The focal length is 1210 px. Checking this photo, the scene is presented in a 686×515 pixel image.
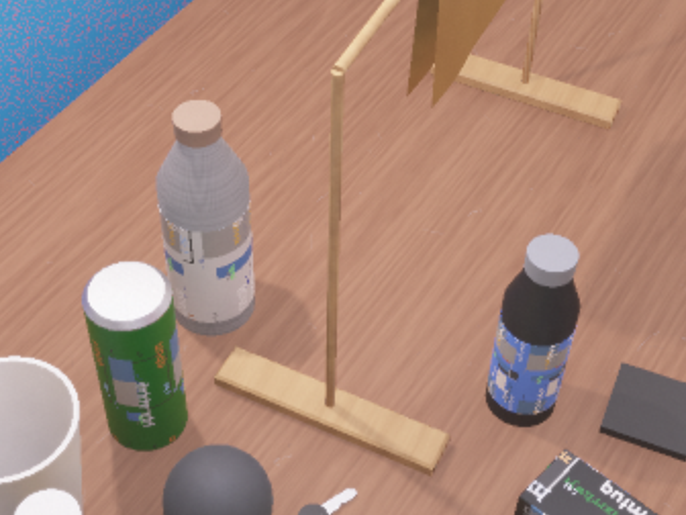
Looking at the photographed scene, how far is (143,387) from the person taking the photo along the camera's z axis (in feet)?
2.397

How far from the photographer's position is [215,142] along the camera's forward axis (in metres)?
0.743

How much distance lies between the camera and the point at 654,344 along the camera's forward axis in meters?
0.857

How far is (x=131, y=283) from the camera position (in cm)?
70.7

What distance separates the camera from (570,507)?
2.378ft

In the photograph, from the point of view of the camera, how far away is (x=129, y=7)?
117.9cm

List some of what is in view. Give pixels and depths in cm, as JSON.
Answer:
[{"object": "can", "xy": [137, 354], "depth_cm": 70.6}, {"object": "bottle", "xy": [533, 334], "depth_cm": 73.6}]

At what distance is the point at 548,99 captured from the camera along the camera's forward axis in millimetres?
1013

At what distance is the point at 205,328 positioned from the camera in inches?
33.31
